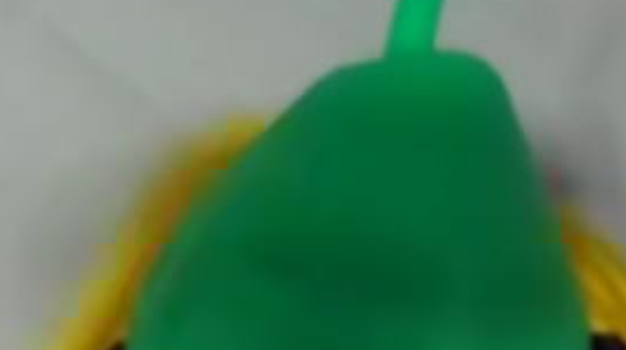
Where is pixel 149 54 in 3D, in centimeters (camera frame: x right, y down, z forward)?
(-6.3, -4.6, 33.9)

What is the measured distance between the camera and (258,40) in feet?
1.130

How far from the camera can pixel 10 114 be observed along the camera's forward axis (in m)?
0.329

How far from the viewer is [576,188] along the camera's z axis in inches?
13.72

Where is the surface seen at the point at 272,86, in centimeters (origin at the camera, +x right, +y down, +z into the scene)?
(-1.5, -3.3, 34.2)

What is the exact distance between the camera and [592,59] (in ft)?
1.176

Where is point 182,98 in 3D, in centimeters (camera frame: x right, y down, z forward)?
(-5.0, -2.9, 33.8)

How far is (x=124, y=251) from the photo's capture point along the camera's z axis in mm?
324

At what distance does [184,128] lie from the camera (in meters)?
0.337

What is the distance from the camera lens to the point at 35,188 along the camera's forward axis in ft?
1.072

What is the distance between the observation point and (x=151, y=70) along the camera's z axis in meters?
0.338

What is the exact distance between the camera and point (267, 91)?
342 mm
